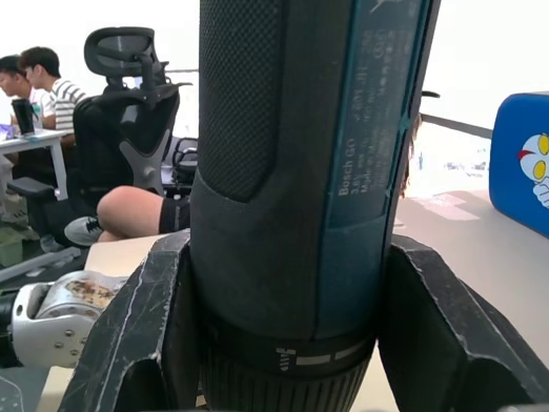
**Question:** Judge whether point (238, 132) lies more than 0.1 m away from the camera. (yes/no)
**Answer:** No.

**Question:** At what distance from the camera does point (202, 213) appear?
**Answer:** 0.069 m.

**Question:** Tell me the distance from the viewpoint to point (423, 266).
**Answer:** 0.071 m.

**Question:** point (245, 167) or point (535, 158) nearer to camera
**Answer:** Point (245, 167).

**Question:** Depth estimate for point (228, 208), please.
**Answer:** 0.064 m.

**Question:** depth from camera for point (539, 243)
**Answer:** 0.583 m.

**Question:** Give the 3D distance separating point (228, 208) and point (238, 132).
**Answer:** 0.012 m.

